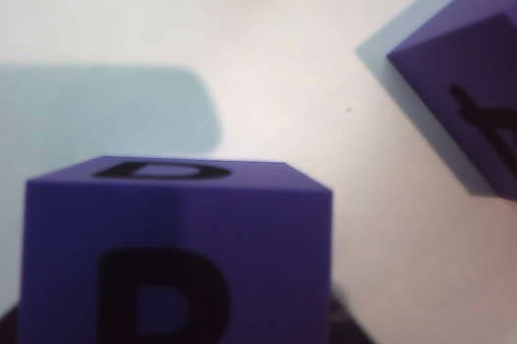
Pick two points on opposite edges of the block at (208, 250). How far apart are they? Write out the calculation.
Actual size ≈ 4.9 cm
Edge pixels: (23, 250), (329, 250)
Size in pixels = 329 - 23 = 306 px
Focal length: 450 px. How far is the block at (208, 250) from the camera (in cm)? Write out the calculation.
Depth = focal length × actual size / size in pixels = 450 × 4.9 / 306 = 7.2 cm
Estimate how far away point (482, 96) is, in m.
0.10
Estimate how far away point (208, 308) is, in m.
0.07
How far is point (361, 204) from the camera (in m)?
0.13
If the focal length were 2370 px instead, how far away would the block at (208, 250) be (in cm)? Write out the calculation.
Depth = focal length × actual size / size in pixels = 2370 × 4.9 / 306 = 38.0 cm
